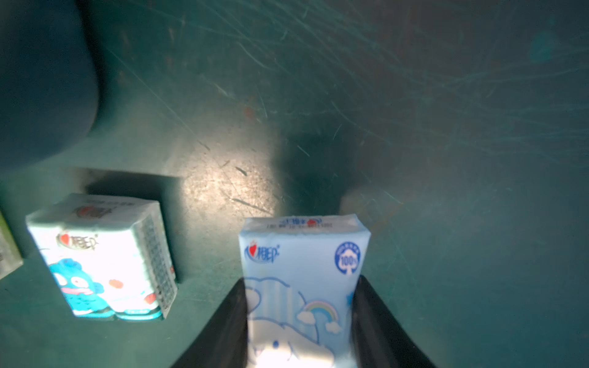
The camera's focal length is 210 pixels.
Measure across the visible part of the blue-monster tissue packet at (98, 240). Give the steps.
Physical size ≈ 7.2 cm
Edge pixels: (88, 195), (116, 317)
Apparent size = sqrt((116 - 88)^2 + (317 - 195)^2) = 125 px
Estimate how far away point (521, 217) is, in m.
0.13
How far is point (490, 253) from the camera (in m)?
0.14
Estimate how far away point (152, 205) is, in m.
0.12
